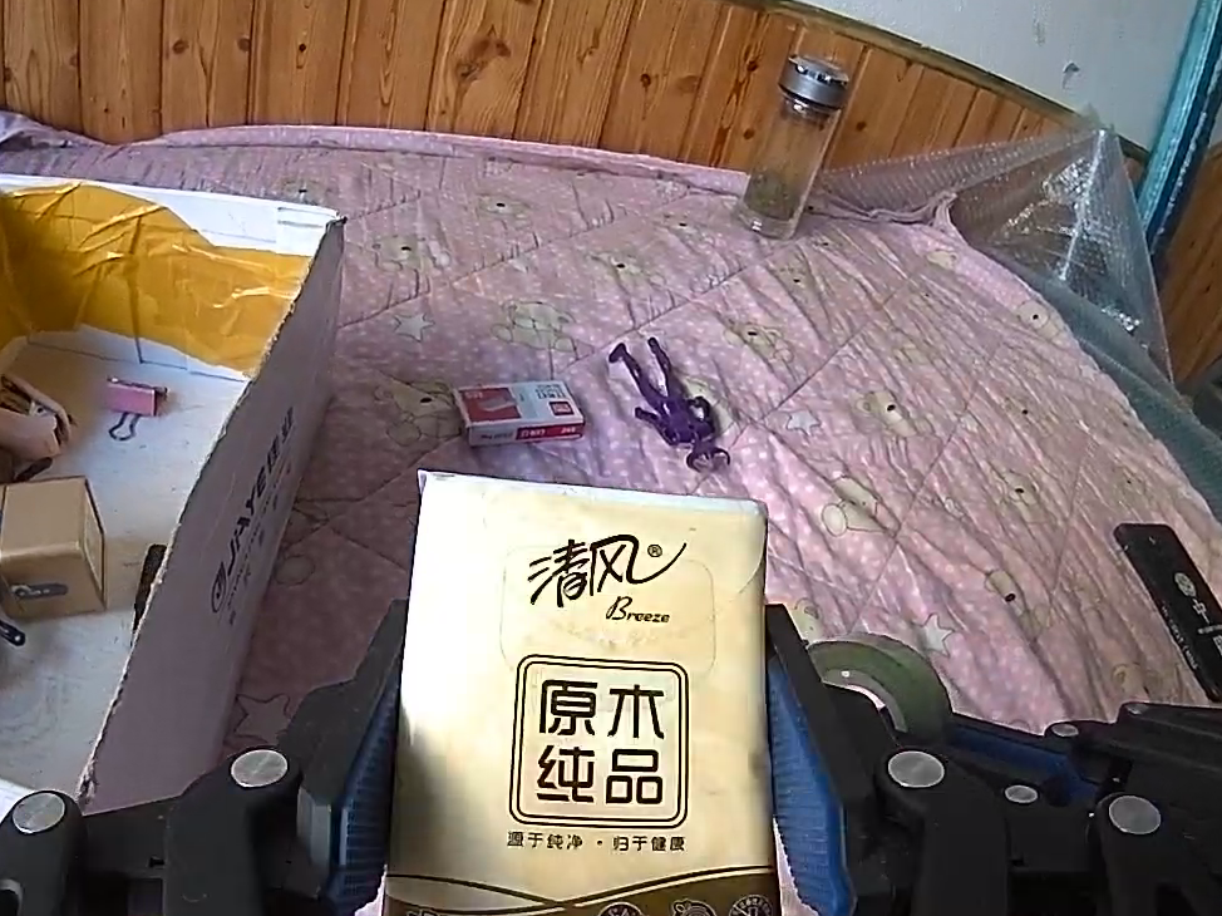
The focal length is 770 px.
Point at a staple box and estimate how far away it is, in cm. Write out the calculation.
Pixel: (522, 414)
Edge pixels: (458, 418), (579, 407)
Span in the image = √((579 - 458)² + (418 - 407)²) = 121 px
Actual span ≈ 7.3 cm
Depth = focal length × actual span / span in the image = 770 × 7.3 / 121 = 46.5 cm
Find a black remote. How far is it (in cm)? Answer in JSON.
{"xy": [1187, 612], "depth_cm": 44.9}
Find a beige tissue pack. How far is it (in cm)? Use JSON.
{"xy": [589, 700], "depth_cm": 9.5}
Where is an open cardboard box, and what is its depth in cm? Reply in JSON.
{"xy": [250, 500], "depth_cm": 27.0}
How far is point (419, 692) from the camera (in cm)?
9.3
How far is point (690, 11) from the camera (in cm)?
70.1
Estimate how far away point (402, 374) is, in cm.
46.8
